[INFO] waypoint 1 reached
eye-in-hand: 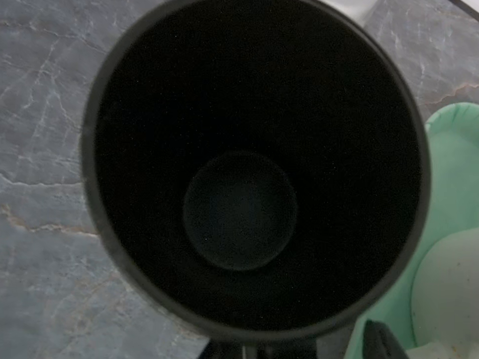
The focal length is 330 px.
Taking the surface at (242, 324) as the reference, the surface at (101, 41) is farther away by 121 mm.
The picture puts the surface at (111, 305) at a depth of 167 mm.
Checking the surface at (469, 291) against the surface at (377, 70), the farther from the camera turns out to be the surface at (469, 291).
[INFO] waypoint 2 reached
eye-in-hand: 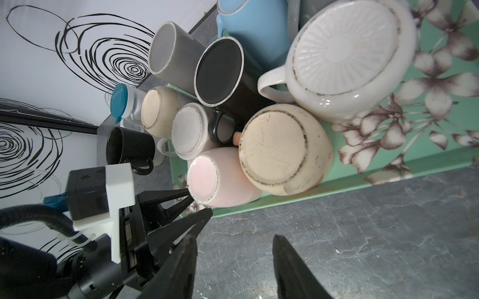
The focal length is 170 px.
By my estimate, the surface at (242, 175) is 198 mm from the camera.
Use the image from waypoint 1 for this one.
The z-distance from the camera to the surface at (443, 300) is 139 mm.
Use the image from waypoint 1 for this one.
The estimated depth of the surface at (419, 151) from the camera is 87 mm.
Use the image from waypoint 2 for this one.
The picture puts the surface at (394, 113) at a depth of 177 mm.
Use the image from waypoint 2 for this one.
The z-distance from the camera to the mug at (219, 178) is 180 mm.
